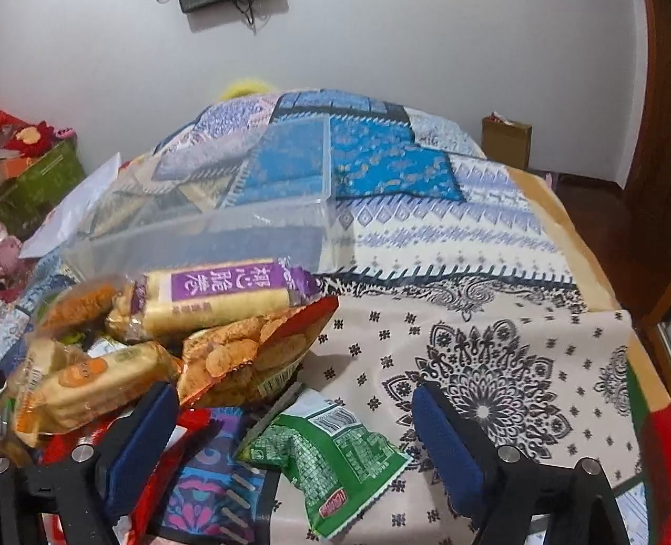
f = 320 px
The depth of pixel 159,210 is 14.6in.
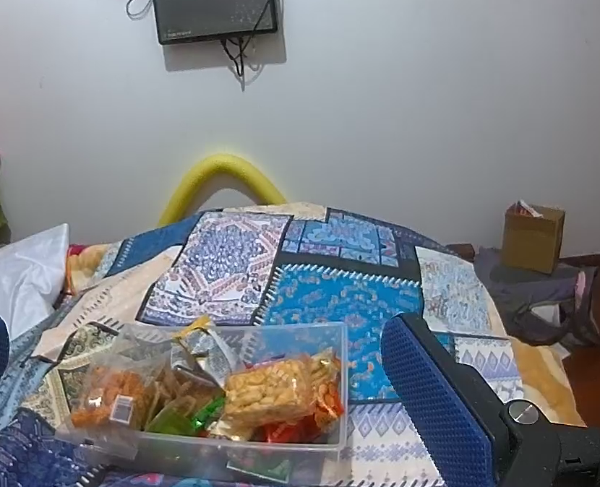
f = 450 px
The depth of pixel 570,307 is 48.4in.
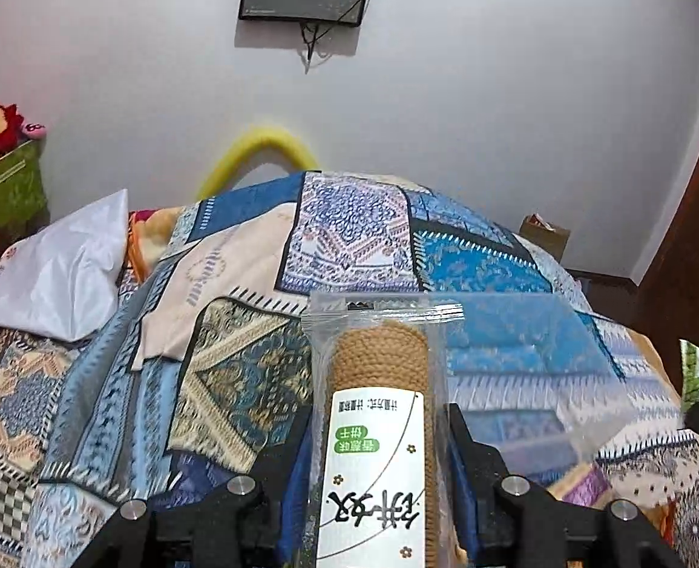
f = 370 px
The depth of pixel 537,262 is 22.6in.
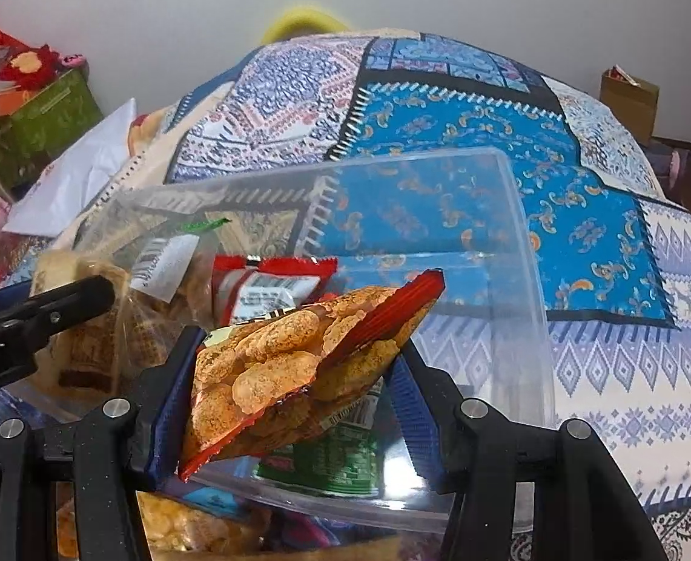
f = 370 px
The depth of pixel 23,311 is 4.0in.
